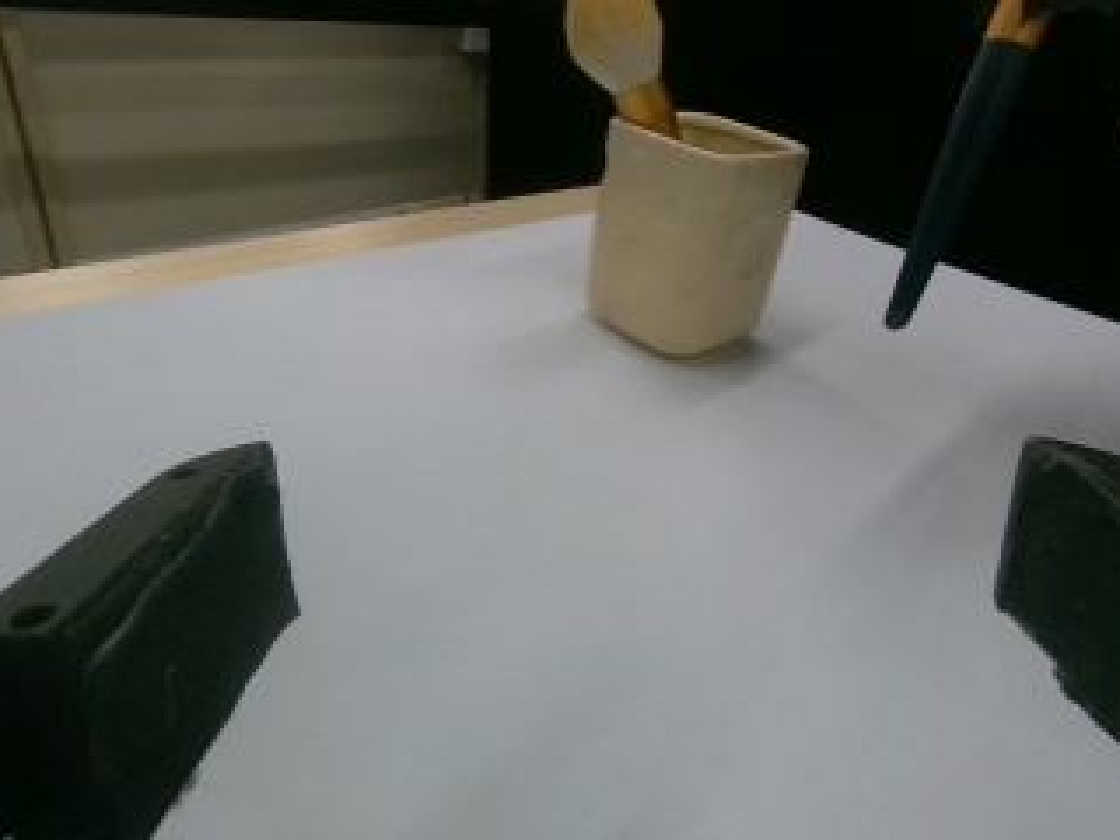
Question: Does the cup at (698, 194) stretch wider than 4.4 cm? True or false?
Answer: True.

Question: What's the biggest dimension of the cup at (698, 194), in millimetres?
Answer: 139 mm.

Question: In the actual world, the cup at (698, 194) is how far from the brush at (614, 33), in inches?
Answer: 3.2 in.

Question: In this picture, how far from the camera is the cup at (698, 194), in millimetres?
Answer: 351 mm.

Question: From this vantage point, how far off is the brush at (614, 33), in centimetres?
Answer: 34.1 cm.

